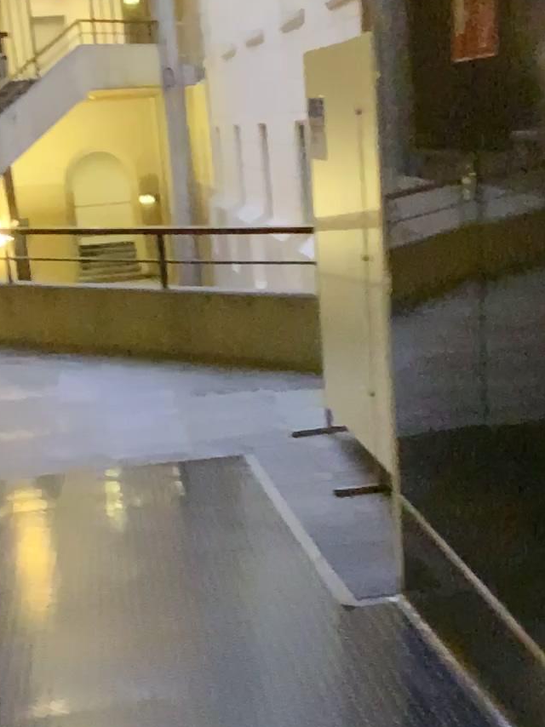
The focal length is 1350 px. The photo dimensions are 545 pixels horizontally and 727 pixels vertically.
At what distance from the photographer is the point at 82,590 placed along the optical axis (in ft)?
14.4

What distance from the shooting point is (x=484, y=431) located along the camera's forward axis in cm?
321

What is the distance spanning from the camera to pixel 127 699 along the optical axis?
3.49m

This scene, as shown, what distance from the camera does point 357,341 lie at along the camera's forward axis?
179 inches

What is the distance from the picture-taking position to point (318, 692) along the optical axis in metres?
3.45

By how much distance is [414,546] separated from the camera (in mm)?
4013

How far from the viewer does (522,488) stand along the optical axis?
3.00 m

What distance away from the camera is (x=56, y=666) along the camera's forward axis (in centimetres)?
374
